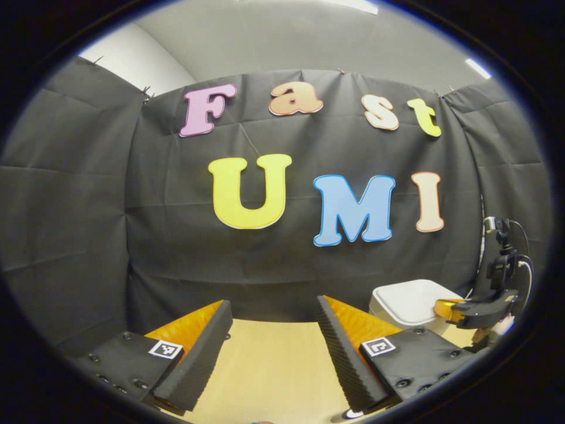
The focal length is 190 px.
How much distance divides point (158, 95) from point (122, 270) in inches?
49.61

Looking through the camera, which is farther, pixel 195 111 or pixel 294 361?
pixel 195 111

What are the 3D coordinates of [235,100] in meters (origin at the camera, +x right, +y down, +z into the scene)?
(-0.235, -0.657, 0.800)

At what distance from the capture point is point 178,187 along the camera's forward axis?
0.780 meters

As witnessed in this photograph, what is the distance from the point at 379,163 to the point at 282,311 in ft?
2.940

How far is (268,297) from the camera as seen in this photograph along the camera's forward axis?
2.441ft

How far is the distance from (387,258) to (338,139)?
25.95 inches

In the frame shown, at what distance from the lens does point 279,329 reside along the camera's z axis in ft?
2.112

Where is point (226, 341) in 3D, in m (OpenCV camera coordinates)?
(-0.206, 0.557, 0.536)

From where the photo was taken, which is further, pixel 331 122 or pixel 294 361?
pixel 331 122

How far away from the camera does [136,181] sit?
780mm

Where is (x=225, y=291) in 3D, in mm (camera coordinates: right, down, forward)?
(-255, 401, 748)

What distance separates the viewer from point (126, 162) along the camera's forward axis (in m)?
0.794

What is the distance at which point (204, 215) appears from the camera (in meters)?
0.773

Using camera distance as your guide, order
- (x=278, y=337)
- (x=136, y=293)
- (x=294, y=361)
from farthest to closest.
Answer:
(x=136, y=293) → (x=278, y=337) → (x=294, y=361)

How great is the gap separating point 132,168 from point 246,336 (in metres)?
1.120

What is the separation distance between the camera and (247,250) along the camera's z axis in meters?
0.763

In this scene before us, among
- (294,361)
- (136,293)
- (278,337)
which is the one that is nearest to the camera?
(294,361)

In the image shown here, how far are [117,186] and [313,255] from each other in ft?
3.594

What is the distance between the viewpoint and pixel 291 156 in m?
0.782

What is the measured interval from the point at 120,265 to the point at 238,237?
0.706 meters

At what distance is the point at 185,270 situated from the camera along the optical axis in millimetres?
754

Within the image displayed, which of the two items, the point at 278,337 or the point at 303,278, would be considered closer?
the point at 278,337
